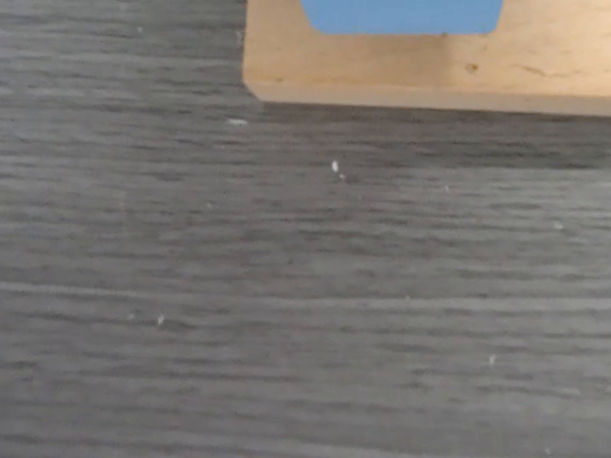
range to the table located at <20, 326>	118 mm
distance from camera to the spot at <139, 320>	115 mm
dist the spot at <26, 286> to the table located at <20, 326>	7 mm
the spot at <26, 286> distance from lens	119 mm
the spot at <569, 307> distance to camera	105 mm
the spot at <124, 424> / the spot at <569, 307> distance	85 mm
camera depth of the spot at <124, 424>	115 mm
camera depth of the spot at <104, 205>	117 mm
